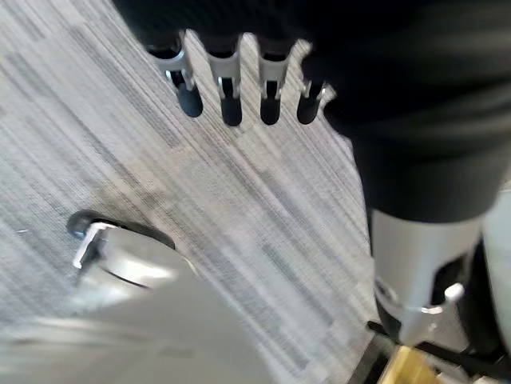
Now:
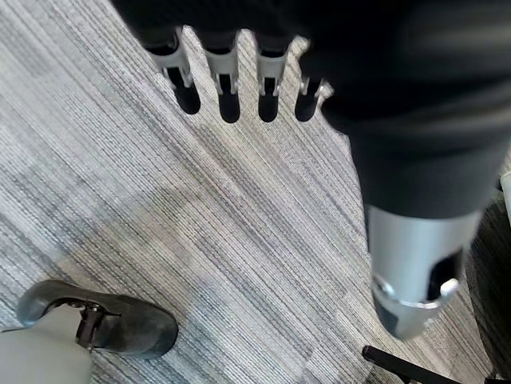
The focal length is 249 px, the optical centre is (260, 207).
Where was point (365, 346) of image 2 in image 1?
[369, 321]
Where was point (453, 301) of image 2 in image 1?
hidden
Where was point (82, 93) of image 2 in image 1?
[196, 155]
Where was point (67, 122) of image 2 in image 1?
[188, 174]
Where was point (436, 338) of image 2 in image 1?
hidden
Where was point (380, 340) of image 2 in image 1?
hidden
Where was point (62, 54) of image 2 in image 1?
[184, 130]
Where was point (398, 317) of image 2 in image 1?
on the gripper
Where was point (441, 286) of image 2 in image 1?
on the gripper
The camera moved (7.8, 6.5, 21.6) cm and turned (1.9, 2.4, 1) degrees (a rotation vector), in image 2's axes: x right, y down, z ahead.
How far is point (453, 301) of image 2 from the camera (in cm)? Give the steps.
Match in image 1: hidden, so can't triangulate
Depth by eye ≈ 57.0 cm
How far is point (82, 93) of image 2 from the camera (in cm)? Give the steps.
Match in image 1: (196, 155)
Lens distortion: small
Corrected for the turn = (196, 155) rotated by (-1.9, -2.4, -1) degrees = (184, 164)
Parallax in x = 184 - 82 = 102 px
Pixels from centre = 184 - 260 = -76 px
Depth = (focal length × move right - pixels from centre × move ahead) / parallax = (249 × 7.8 - (-76) × 21.6) / 102 = (1942.2 - (-1641.6)) / 102 = 3583.8 / 102 = 35.1 cm
